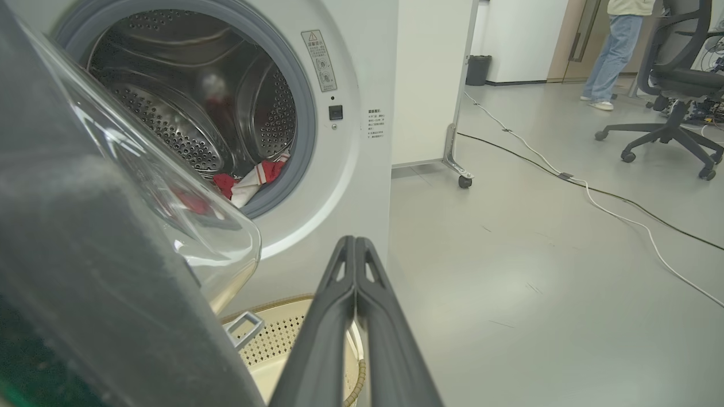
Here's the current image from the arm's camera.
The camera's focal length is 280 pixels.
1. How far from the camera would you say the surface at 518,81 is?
311.8 cm
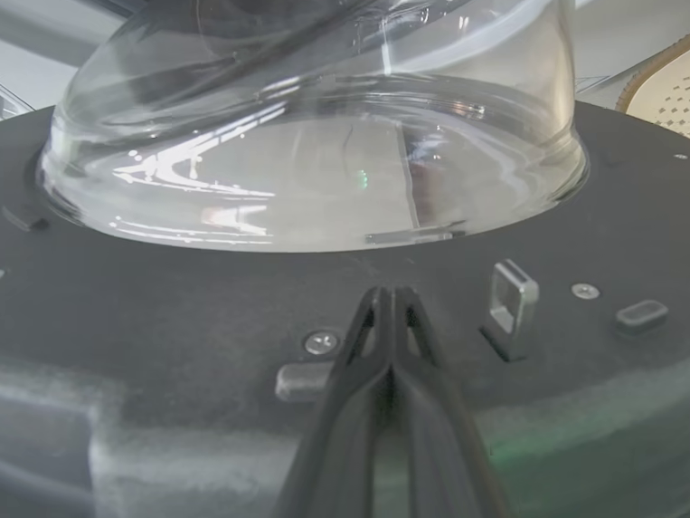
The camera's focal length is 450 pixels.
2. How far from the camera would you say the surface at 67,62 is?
34.0 cm
